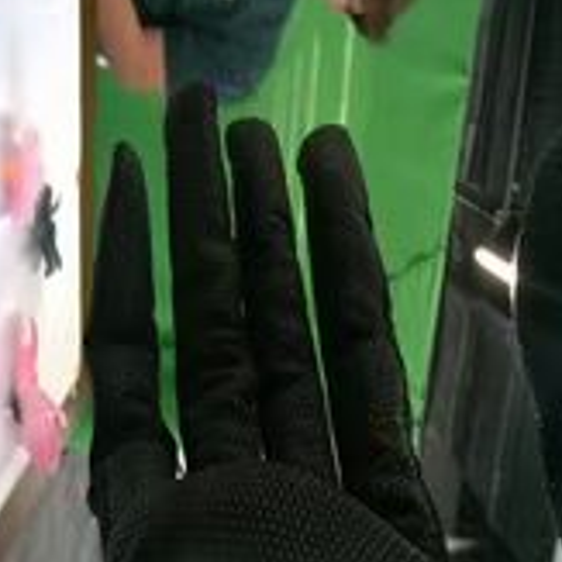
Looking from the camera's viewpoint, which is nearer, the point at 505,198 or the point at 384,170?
the point at 384,170

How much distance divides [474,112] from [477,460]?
1.31m

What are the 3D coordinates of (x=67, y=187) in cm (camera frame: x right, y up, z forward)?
(-23.1, 5.6, 40.7)

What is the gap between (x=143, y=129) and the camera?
1.35 meters

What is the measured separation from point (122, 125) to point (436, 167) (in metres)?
1.16

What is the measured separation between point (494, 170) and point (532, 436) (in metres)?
0.95

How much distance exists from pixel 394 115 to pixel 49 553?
178.2 cm

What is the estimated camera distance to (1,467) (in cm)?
31.2

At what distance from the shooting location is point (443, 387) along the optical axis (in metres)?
2.88

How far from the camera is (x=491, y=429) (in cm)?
240.4

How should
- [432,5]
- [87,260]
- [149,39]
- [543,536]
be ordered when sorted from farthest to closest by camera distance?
[543,536]
[432,5]
[149,39]
[87,260]

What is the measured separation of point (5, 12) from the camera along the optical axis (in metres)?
0.29

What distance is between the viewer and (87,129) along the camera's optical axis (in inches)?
17.94

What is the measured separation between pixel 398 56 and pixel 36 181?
1350mm

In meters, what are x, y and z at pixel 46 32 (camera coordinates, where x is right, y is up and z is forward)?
(-0.217, 0.129, 0.348)

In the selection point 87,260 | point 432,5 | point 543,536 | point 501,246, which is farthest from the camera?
point 501,246

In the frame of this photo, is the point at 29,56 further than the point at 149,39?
No

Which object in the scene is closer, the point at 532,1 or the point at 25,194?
the point at 25,194

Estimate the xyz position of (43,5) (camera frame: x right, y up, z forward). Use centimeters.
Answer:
(-21.5, 14.0, 33.9)

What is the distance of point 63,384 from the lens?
0.43 m

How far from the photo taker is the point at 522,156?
2.32 meters

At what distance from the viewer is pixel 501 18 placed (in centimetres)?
250.2

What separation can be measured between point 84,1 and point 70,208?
13.1cm
